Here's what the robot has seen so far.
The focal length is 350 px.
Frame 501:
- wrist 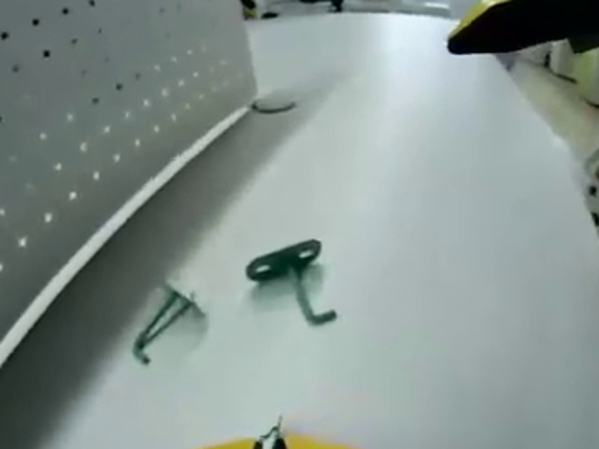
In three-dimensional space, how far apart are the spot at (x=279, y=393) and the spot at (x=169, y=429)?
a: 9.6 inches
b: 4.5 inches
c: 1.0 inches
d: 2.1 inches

d

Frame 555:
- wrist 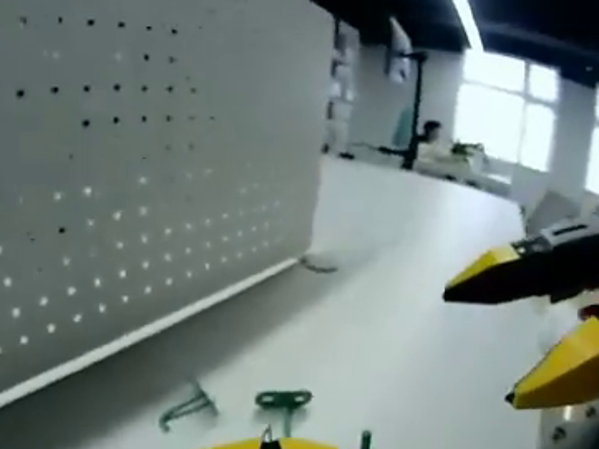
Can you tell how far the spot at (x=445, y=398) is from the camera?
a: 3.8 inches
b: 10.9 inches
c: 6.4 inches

b

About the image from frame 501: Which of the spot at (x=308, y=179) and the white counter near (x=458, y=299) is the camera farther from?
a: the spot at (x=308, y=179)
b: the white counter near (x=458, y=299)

a

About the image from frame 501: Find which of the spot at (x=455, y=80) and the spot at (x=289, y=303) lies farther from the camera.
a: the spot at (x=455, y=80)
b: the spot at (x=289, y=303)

a

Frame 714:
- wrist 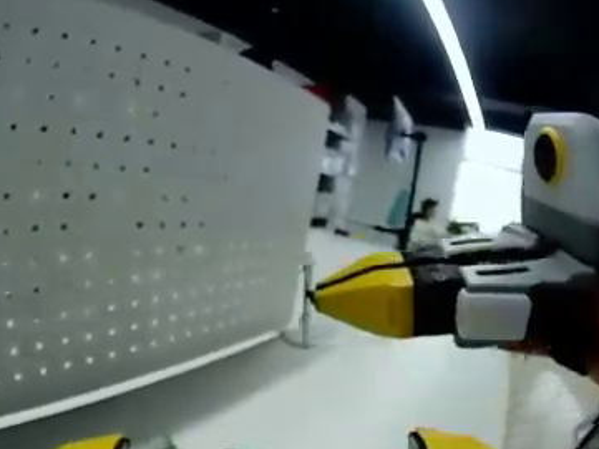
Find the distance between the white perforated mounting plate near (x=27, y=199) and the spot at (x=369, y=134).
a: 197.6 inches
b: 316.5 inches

a

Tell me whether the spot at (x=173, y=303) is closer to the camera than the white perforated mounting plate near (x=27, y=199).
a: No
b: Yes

a

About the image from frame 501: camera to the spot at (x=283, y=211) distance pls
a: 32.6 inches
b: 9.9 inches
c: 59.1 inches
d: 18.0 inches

b

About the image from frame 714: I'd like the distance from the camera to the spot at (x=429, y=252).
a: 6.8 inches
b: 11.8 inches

a

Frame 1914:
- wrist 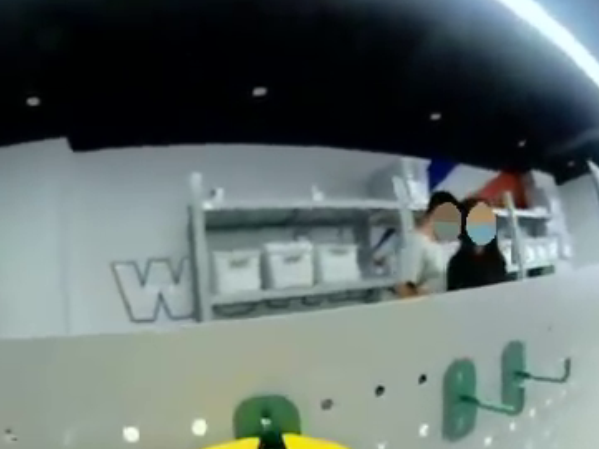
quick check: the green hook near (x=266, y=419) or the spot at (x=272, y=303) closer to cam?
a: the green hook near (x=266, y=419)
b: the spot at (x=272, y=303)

a

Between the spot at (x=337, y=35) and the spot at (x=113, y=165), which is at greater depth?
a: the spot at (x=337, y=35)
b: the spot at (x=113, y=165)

b

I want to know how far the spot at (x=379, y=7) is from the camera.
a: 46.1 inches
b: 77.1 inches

b

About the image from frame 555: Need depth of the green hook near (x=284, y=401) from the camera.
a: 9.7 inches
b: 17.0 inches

a

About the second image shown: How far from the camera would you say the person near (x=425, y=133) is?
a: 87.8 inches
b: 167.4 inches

b

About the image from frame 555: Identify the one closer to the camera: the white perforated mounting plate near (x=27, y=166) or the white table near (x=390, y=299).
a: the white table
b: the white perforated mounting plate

b

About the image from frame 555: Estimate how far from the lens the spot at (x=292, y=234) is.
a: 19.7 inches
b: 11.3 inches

a

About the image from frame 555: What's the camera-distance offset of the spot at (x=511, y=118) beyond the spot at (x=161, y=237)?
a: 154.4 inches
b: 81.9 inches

a

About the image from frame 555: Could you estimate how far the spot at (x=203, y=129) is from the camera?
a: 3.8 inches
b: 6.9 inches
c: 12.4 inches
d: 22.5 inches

c

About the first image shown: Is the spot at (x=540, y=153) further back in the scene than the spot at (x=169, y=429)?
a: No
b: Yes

b

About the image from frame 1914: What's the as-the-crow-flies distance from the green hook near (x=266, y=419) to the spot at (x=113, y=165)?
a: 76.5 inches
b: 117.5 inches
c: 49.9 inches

b

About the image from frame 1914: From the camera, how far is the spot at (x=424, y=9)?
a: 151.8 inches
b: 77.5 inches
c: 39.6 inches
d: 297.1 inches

b

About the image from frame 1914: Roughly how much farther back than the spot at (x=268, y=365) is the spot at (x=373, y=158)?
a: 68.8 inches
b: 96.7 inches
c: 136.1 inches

c

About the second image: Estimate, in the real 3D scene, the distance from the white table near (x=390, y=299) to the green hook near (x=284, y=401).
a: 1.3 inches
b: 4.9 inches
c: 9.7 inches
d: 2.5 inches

c

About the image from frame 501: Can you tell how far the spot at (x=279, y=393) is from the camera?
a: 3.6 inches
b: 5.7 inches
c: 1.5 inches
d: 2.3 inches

b

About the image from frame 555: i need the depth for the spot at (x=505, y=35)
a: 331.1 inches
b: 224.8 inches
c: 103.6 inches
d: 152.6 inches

d

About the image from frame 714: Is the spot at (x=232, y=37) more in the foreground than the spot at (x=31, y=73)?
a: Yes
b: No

b

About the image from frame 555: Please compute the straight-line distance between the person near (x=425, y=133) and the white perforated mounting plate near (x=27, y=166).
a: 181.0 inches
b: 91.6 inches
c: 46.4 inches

a

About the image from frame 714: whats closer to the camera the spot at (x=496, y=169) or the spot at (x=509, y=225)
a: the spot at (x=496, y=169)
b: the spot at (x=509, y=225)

b

